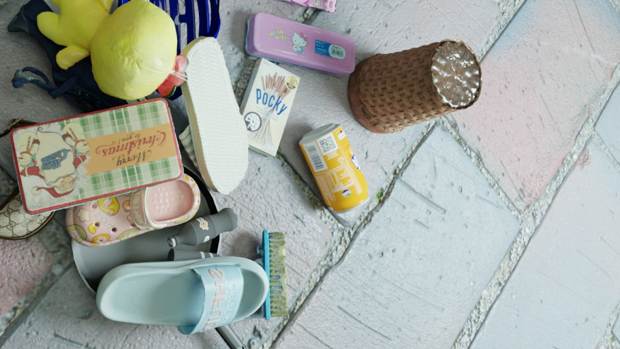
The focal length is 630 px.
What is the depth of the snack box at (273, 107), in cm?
105.6
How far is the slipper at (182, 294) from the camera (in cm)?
87.0
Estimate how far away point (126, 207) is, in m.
0.83
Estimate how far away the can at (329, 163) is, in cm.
107.3
